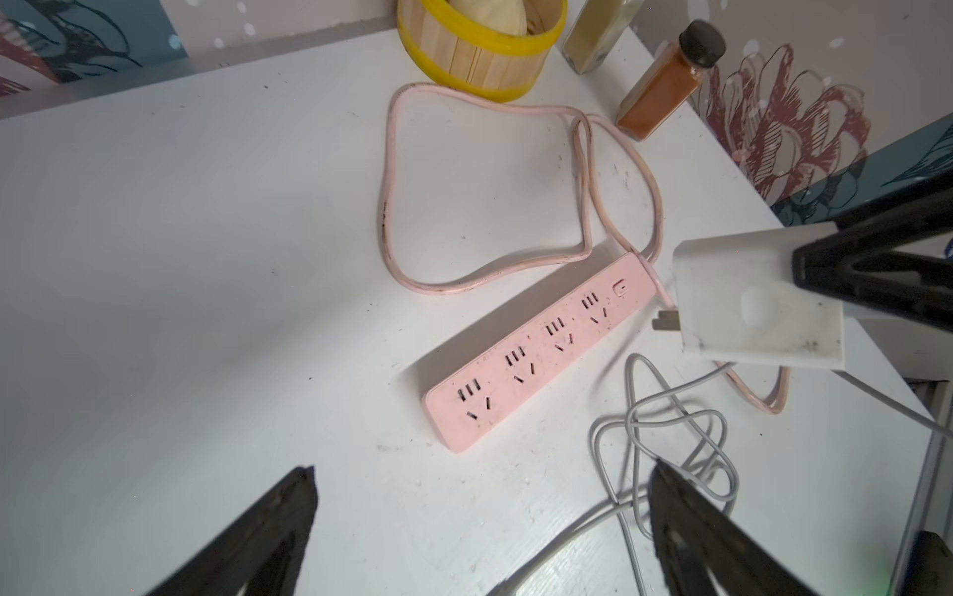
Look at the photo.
If the gripper picked up the white charger cube at (749, 317), would it bring it closer to the camera or farther from the camera to place it at the pink power strip?

farther

Compared to the pink power strip, is the white charger cube at (749, 317) more to the left or to the right in this photo?

right

Is the pink power strip narrow enough relative to a 62 mm gripper opening? Write 1 for yes and 0 for no.

1

